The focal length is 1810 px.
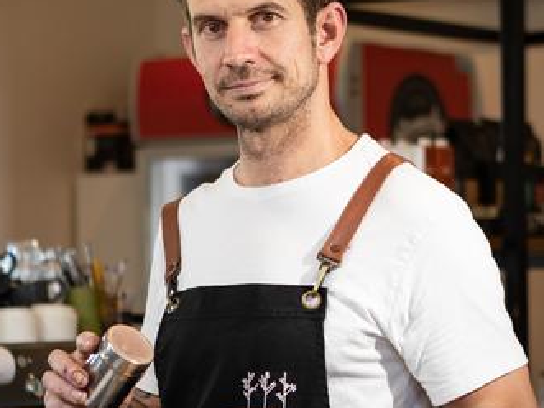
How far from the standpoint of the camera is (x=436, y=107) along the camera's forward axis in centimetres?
663

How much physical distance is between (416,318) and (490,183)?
10.1 feet

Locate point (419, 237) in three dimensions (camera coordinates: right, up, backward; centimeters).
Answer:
(18, -4, -219)

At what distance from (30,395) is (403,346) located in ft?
4.49

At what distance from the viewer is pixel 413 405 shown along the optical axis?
224 centimetres

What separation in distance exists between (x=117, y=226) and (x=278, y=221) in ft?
16.6

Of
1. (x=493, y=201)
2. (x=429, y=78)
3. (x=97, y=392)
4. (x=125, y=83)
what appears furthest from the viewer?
(x=125, y=83)

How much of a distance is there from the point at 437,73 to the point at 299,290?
4.53 m

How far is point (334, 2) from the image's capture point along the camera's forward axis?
235 centimetres

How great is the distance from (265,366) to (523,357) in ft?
1.08

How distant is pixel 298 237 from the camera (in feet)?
7.52

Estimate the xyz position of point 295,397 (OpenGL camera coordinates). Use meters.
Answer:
(0.03, -0.24, -2.24)

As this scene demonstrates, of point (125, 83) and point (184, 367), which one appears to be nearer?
point (184, 367)

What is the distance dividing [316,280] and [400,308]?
0.12 m

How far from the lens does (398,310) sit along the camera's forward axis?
2.19 metres

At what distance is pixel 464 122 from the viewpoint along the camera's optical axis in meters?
5.42

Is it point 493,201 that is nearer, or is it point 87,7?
point 493,201

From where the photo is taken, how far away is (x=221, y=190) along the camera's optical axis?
239 cm

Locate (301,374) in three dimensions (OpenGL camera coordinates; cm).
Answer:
(4, -21, -224)

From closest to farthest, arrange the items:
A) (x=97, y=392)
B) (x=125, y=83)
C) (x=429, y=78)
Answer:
(x=97, y=392)
(x=429, y=78)
(x=125, y=83)

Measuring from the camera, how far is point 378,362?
2222 millimetres

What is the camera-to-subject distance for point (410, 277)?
85.9 inches

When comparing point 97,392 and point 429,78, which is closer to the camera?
point 97,392
